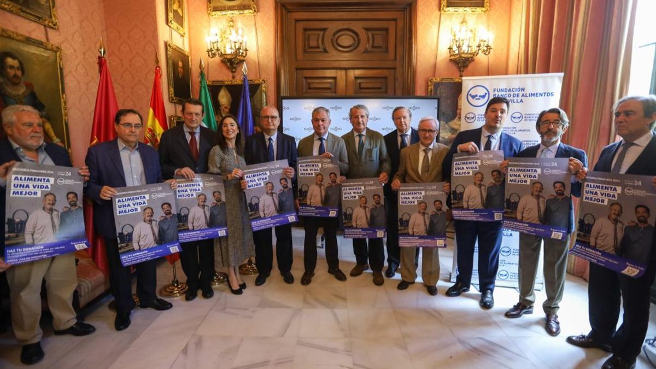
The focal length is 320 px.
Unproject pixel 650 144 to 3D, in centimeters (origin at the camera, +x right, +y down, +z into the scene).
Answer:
(200, -25, 198)

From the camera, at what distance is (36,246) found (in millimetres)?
2141

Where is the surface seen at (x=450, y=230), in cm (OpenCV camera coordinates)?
(201, 76, 527)

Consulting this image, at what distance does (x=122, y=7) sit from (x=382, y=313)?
487 centimetres

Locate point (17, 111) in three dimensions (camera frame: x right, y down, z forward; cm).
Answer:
(-207, -48, 213)

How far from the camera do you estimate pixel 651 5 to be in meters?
3.20

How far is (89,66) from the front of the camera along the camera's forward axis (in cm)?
382

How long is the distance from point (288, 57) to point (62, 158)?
12.2 feet

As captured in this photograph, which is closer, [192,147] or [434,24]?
[192,147]

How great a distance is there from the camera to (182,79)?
4914 millimetres

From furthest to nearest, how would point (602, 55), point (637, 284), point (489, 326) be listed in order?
1. point (602, 55)
2. point (489, 326)
3. point (637, 284)

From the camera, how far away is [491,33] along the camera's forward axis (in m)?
5.06

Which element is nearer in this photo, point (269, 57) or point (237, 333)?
point (237, 333)

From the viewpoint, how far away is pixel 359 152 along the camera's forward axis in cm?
331

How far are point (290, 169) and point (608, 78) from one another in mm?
3353

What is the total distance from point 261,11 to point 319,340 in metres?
4.93

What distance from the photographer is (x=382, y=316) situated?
2770 mm

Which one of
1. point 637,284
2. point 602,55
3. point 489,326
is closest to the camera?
point 637,284

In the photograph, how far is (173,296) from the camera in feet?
10.3

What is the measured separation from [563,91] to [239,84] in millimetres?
4531

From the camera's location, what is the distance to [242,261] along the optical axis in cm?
317

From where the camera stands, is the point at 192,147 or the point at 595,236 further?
the point at 192,147

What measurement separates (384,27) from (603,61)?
9.92 feet
